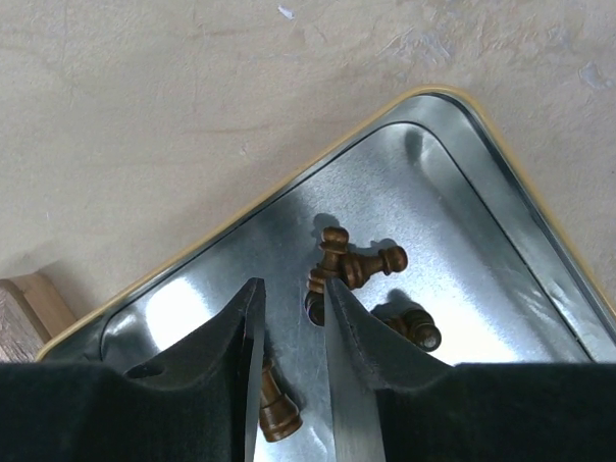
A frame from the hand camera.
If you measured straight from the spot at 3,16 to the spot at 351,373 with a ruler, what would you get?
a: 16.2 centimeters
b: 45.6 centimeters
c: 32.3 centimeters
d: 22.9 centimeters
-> d
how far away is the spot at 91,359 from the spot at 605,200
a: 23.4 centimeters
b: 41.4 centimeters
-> a
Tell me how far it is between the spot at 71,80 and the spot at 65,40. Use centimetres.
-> 1.8 centimeters
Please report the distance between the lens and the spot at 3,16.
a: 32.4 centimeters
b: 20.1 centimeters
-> b
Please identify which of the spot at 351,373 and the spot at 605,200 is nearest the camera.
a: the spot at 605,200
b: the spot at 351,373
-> b
